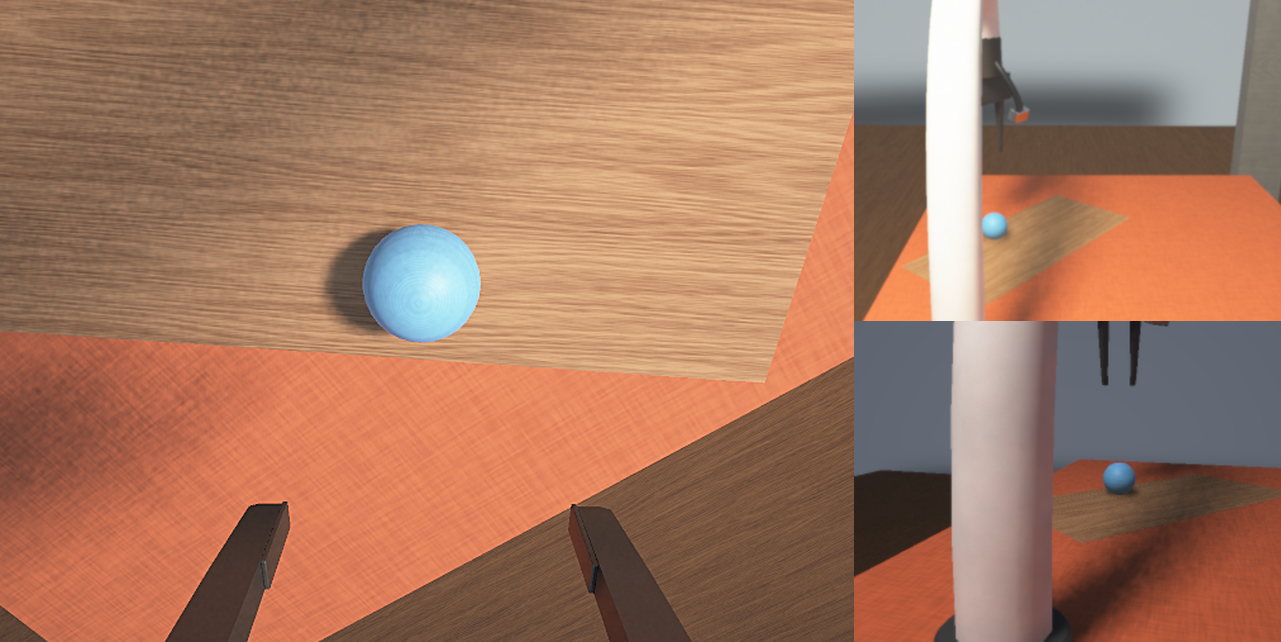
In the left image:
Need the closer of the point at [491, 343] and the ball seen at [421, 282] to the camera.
ball seen at [421, 282]
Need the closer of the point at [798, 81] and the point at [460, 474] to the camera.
point at [798, 81]
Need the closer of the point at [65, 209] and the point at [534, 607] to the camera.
point at [65, 209]
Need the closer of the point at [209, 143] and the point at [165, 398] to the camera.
point at [209, 143]
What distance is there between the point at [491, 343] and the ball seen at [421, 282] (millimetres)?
85
